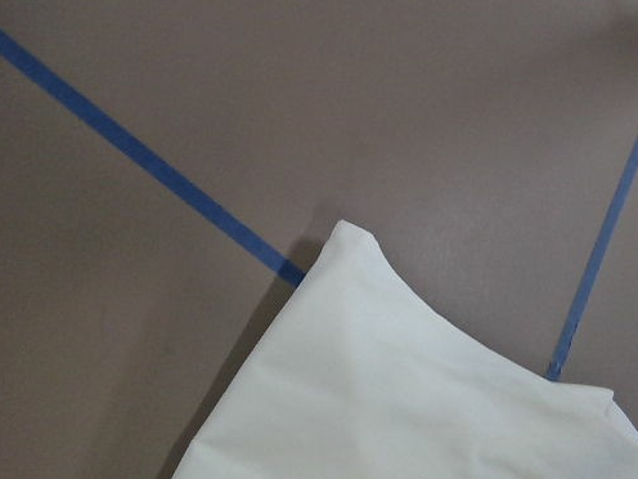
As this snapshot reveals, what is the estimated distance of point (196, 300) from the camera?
29.3 cm

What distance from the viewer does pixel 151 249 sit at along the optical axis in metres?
0.292

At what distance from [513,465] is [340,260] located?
15.2cm

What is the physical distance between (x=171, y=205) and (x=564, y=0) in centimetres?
35.0

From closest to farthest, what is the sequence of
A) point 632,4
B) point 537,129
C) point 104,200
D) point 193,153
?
1. point 104,200
2. point 193,153
3. point 537,129
4. point 632,4

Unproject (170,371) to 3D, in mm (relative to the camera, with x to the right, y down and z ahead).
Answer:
(-69, 62, 281)

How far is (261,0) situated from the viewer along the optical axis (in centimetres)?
35.2

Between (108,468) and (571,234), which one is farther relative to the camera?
(571,234)

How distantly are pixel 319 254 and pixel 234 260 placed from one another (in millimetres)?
47

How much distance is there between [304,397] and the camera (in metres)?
0.303

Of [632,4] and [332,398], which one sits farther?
[632,4]

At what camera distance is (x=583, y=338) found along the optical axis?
0.382 meters

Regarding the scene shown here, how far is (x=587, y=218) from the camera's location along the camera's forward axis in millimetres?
410

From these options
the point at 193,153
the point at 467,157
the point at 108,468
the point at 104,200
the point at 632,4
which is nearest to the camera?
the point at 108,468

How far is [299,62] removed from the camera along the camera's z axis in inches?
13.84

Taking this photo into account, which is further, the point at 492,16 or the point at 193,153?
the point at 492,16

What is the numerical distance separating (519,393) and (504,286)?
0.209 feet

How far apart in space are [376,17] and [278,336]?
0.215 meters

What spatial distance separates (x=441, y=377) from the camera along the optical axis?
0.333 m

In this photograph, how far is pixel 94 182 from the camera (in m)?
0.290

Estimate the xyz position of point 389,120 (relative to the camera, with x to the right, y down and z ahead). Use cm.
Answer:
(4.3, -7.3, 36.6)

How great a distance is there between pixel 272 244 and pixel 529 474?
0.195 m

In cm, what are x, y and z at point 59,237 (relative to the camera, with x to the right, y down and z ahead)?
(-11.9, -0.1, 27.7)
